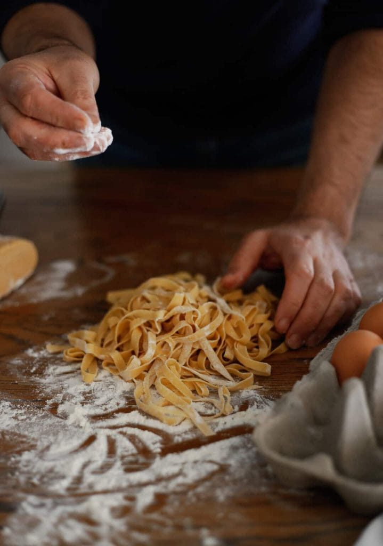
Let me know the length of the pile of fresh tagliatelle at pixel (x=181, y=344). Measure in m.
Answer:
Around 0.260 meters.
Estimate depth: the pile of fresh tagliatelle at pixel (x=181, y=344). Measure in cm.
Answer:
Around 95.8 centimeters.
